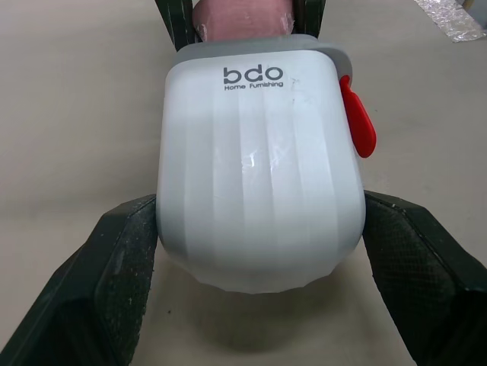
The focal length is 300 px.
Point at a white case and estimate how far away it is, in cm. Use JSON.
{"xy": [261, 203], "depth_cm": 7.5}
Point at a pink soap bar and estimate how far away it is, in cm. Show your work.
Pixel: (218, 19)
Edges: (193, 20), (293, 20)
Size in the image = 293 - 193 = 100 px
Actual size ≈ 4.2 cm
Depth = focal length · actual size / size in the image = 300 · 4.2 / 100 = 12.6 cm
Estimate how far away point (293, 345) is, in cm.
9.2
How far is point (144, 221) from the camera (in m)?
0.081
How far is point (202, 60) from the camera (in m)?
0.099
